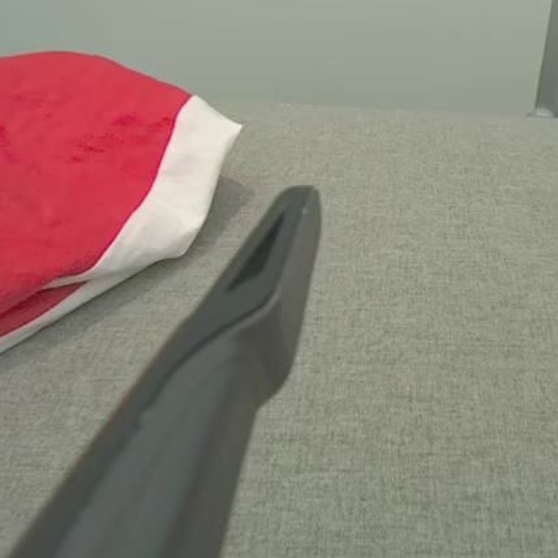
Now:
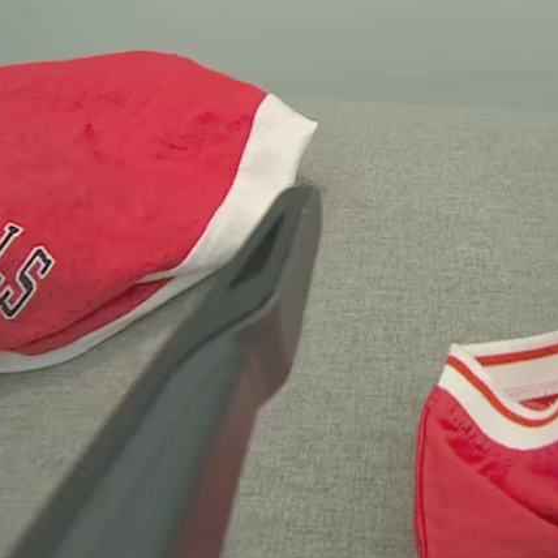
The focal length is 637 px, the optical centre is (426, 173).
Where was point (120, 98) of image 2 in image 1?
[37, 99]
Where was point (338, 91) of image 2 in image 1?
[282, 94]
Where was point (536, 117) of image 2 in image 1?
[471, 121]
